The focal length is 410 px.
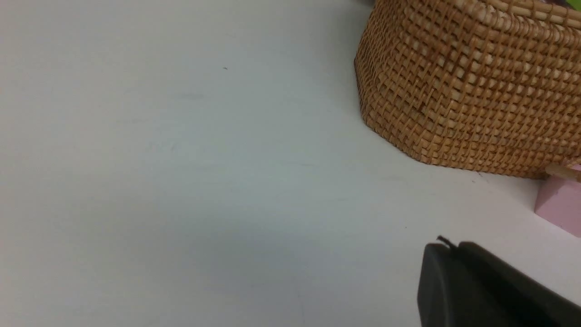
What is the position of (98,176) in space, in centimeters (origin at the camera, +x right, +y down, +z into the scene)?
(-11.8, 0.5, 25.0)

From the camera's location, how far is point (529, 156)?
32.0 centimetres

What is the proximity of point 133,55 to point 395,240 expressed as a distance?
255 millimetres

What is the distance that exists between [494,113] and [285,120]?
15.1 centimetres

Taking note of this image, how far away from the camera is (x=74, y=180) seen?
244 millimetres

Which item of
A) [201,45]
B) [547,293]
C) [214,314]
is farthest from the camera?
[201,45]

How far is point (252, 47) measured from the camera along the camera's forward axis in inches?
15.46

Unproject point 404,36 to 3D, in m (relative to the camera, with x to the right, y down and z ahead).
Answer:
(0.079, -0.094, 0.292)

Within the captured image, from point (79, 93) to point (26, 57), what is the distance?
59mm

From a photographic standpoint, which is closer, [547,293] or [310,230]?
[547,293]

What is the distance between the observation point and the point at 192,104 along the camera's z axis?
315 millimetres

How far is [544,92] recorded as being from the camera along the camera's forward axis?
277 millimetres

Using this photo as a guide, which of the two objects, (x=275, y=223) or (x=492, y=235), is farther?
(x=492, y=235)

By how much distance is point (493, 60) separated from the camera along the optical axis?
10.18 inches

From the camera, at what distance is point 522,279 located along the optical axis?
94 mm

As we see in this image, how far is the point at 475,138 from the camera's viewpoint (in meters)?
0.303

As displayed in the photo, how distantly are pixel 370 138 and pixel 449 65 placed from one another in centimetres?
8.5

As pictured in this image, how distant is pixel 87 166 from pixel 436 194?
0.238 meters

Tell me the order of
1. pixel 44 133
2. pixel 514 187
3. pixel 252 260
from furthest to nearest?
pixel 514 187 > pixel 44 133 > pixel 252 260

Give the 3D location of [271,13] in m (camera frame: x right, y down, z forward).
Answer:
(-0.023, -0.170, 0.450)

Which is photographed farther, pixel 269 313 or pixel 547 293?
pixel 269 313

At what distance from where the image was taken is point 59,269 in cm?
20.5

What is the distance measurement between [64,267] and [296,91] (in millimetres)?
223
